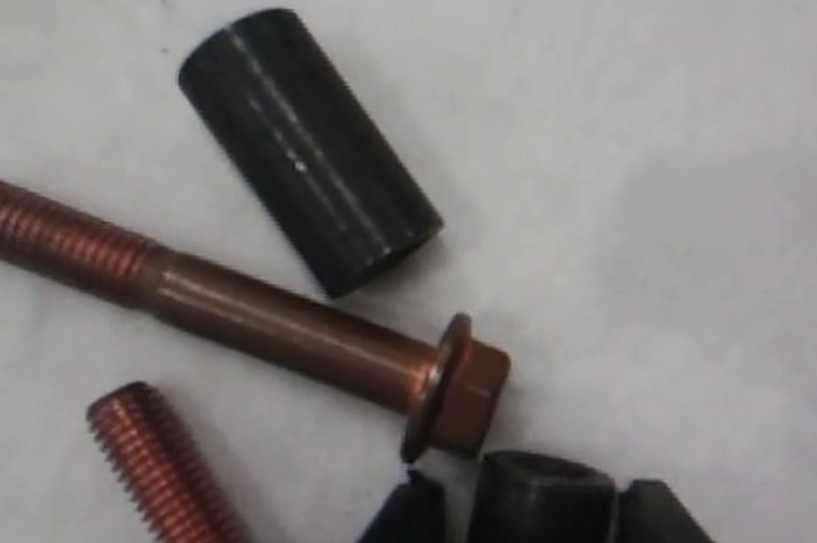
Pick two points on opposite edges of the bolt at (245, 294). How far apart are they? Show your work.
True span ≈ 6.3 cm
Edge pixels: (49, 198), (492, 416)
Span in pixels = sqrt((492 - 49)^2 + (416 - 198)^2) = 494 px
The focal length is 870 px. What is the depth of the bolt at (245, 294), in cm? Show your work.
Distance = focal length * true span / span in pixels = 870 * 6.3 / 494 = 11.1 cm
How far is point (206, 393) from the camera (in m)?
0.12
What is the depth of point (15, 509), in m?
0.12
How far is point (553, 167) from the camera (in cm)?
12.4
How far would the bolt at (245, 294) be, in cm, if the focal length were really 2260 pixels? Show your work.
Distance = focal length * true span / span in pixels = 2260 * 6.3 / 494 = 28.8 cm
